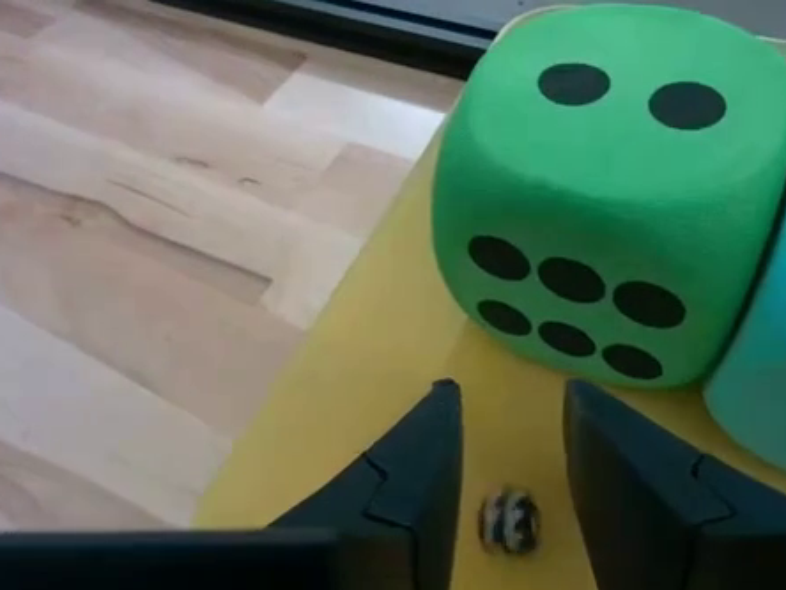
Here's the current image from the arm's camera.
> Say left or right: where is the green die relative to the gripper in the picture?
Right
> With the small speckled bead as the fixed target, is the green die moved down or up in the image?
Down
> moving the gripper 47 mm forward: do the fingertips end up short of the green die?
No
